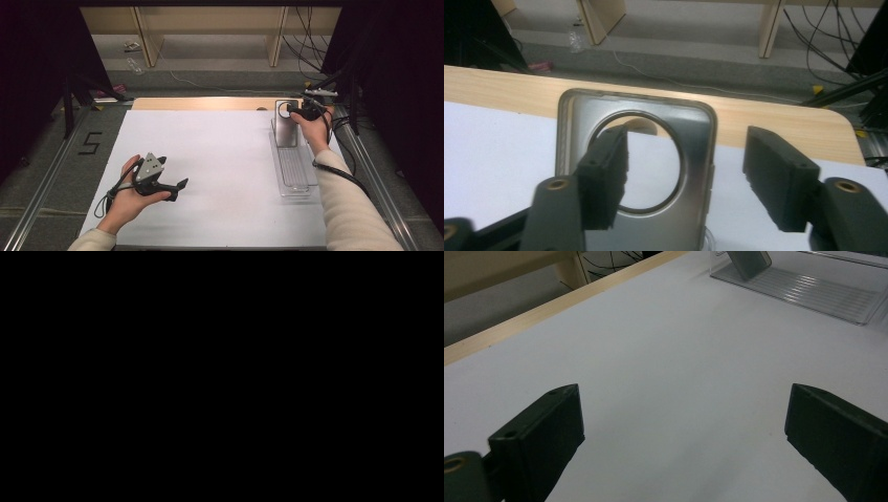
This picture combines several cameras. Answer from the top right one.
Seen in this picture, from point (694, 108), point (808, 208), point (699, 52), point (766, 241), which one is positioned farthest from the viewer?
point (699, 52)

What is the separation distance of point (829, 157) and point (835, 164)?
0.095 ft

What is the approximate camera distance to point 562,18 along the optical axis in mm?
1984

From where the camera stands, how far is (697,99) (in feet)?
1.02

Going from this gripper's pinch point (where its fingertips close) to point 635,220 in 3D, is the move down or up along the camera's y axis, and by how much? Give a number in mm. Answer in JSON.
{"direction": "down", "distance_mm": 43}

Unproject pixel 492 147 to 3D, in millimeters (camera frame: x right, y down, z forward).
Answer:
(-198, 25, 258)

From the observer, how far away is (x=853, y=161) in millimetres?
237

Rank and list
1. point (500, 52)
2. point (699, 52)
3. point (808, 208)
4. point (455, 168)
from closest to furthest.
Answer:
point (808, 208)
point (455, 168)
point (500, 52)
point (699, 52)

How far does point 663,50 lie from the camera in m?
1.57

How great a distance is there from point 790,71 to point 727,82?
39.4cm

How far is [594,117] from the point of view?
0.384ft

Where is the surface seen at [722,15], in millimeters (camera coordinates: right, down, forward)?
(469, -923, 1891)

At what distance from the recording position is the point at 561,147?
0.11 meters

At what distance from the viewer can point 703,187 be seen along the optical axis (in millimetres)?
112

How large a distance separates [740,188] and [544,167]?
19.7cm

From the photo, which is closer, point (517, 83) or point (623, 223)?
point (623, 223)

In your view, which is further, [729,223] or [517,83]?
[517,83]

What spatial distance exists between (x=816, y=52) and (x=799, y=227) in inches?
68.79

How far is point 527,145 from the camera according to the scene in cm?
25.6

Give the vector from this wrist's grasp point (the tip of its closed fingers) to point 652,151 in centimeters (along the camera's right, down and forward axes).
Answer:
(-2.3, 2.1, 12.6)

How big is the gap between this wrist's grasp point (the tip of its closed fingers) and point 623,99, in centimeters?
3.6

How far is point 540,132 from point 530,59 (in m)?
1.58

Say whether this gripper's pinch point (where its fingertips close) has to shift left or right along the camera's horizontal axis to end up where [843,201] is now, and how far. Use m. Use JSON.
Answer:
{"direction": "right", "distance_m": 0.037}

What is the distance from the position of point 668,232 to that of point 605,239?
32mm

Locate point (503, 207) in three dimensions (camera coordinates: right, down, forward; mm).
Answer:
(-150, 77, 210)

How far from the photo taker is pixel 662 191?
20.6 cm

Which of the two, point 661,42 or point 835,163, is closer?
point 835,163
